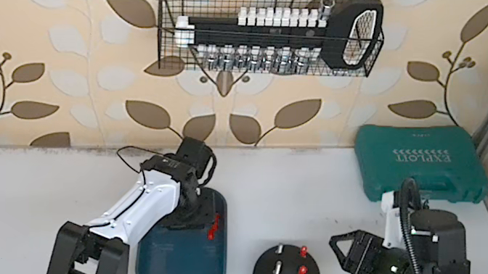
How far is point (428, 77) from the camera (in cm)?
111.5
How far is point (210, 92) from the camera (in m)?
1.149
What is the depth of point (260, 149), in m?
1.253
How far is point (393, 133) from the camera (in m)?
1.195
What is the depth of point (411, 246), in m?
0.689
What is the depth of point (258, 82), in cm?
113.4
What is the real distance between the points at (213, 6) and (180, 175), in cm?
35.2
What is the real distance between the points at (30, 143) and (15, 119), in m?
0.075
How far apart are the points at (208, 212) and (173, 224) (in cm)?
6.8
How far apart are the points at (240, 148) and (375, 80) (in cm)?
32.8
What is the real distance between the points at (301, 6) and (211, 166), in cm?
33.1
